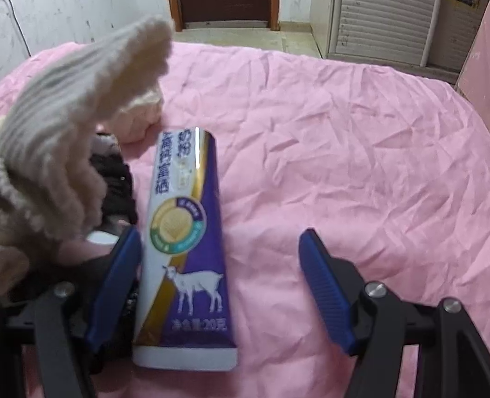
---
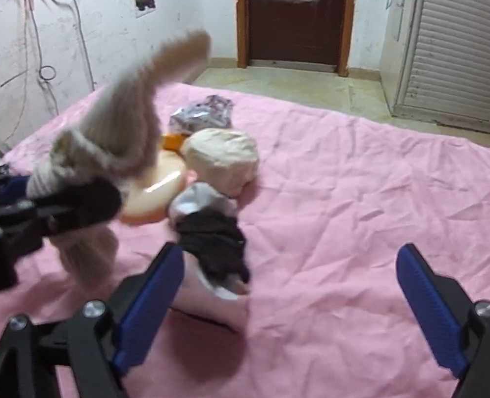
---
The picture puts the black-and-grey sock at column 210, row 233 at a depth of 16.2 cm.
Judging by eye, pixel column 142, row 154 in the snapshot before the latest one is 17.8 cm from the camera.
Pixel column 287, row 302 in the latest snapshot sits 15.5 cm from the camera.
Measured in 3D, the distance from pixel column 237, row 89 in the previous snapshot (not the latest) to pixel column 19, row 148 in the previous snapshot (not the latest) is 19.0 cm.
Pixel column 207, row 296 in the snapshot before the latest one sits 10.6 cm from the camera.
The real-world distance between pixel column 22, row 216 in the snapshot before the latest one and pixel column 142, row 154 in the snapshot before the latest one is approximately 11.4 cm.
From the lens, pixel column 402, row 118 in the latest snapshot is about 167.9 cm away.
